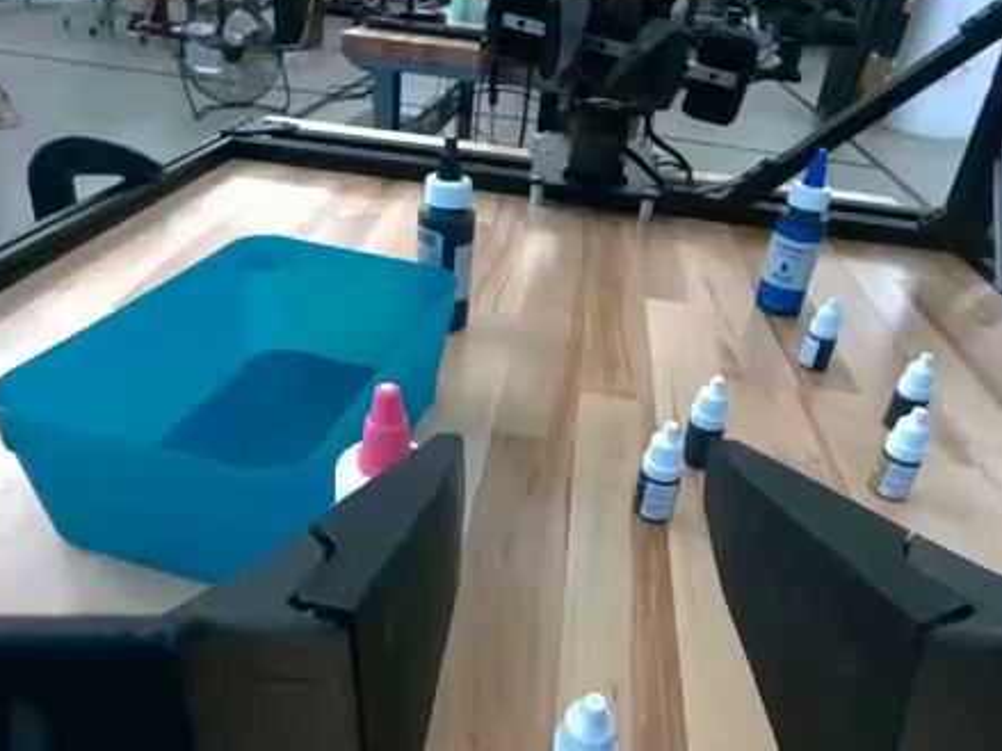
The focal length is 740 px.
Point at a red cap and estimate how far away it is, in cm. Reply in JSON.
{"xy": [386, 428], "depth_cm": 19.5}
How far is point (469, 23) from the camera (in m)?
1.883
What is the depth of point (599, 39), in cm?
51.0
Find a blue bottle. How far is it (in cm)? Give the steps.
Position in the image: (797, 229)
Opposite edges: (773, 314), (823, 150)
Size in the image = √((823 - 773)² + (314 - 150)²) = 171 px
Physical size ≈ 12.2 cm
Depth = focal length × physical size / size in the image = 740 × 12.2 / 171 = 52.8 cm
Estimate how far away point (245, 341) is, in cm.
40.6
